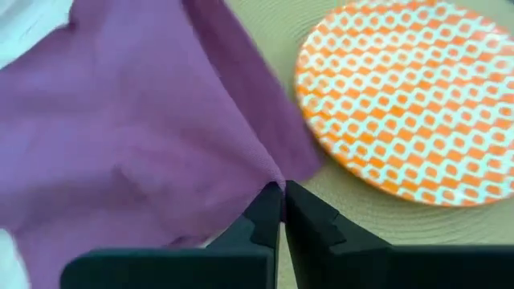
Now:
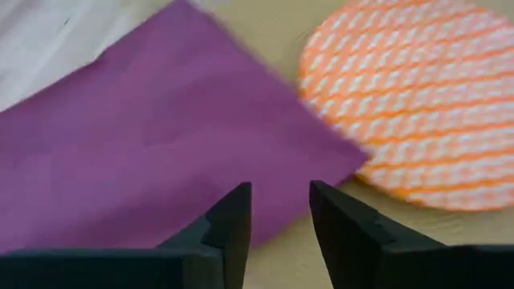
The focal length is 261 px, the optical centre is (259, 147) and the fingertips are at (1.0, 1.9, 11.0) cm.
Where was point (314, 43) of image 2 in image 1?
[312, 41]
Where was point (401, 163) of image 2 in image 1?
[390, 159]
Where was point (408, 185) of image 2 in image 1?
[396, 181]
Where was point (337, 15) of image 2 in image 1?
[335, 15]
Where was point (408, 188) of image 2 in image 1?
[396, 183]
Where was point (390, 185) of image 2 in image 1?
[379, 179]
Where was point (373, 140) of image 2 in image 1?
[364, 136]
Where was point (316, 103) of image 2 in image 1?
[311, 99]
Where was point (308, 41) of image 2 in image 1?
[306, 39]
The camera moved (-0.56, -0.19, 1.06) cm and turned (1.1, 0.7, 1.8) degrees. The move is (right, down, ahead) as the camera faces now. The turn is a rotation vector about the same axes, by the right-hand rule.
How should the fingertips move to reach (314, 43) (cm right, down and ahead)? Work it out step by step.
Same point in image 1: (312, 41)
Lens distortion: small
With the camera's turn undone = (312, 41) rotated by (-1.1, -0.7, -1.8) degrees = (305, 45)
Shift in x = 305 - 314 = -9 px, too small to triangulate
Depth ≈ 23.2 cm
Right of the camera = (x - centre x) · depth / focal length = (314 - 259) · 23.2 / 261 = 4.9 cm
Down from the camera = (y - centre y) · depth / focal length = (43 - 147) · 23.2 / 261 = -9.2 cm
From the fingertips = (right, down, depth) - fingertips = (4.9, -9.2, 23.2) - (1.0, 1.9, 11.0) = (3.9, -11.1, 12.2) cm
Would closing now pinch that exact spot? no
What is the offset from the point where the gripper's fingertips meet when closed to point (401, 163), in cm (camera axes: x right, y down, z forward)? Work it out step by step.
Same point in image 1: (390, 159)
Lens distortion: small
With the camera's turn undone = (390, 159) rotated by (-1.1, -0.7, -1.8) degrees = (387, 160)
Shift in x = 387 - 401 = -14 px
Pixels from centre = 387 - 259 = 128 px
Depth = (focal length · move right - pixels from centre · move ahead) / shift = (261 · (-0.56) - 128 · 1.06) / (-14) = (-146.16 - 135.68) / (-14) = -281.84 / (-14) = 20.1 cm
Right of the camera = (x - centre x) · depth / focal length = (401 - 259) · 20.1 / 261 = 10.9 cm
Down from the camera = (y - centre y) · depth / focal length = (163 - 147) · 20.1 / 261 = 1.2 cm
From the fingertips = (right, down, depth) - fingertips = (10.9, 1.2, 20.1) - (1.0, 1.9, 11.0) = (9.9, -0.7, 9.1) cm
Would closing now pinch that exact spot? no
